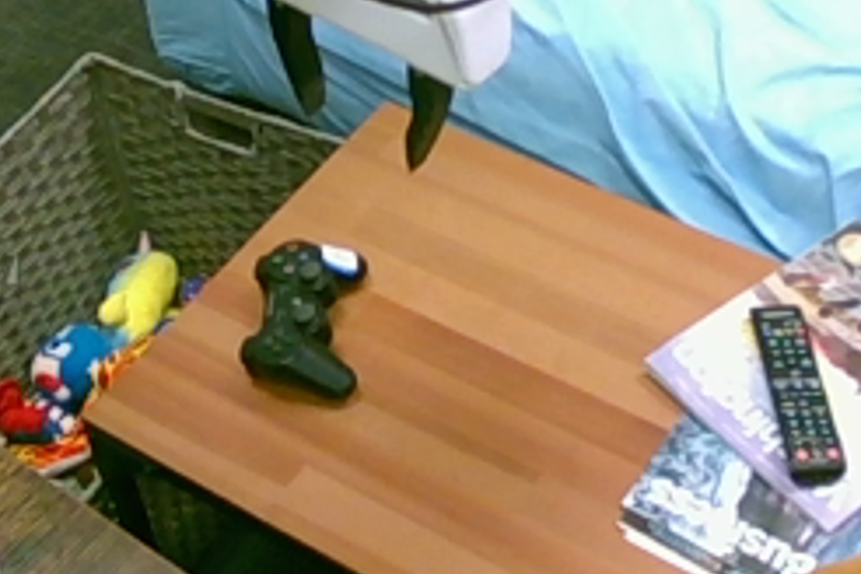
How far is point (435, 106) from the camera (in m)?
0.872
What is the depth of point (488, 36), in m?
0.795
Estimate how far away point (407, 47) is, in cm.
82.5
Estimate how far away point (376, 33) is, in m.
0.836
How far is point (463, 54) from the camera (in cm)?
79.5
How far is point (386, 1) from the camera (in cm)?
81.3
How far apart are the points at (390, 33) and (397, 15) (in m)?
0.016
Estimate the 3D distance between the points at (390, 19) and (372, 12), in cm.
1.3
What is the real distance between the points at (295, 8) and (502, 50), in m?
0.147
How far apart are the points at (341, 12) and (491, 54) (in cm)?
10.1
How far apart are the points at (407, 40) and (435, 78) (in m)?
0.034
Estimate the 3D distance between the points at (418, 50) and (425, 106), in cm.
4.9
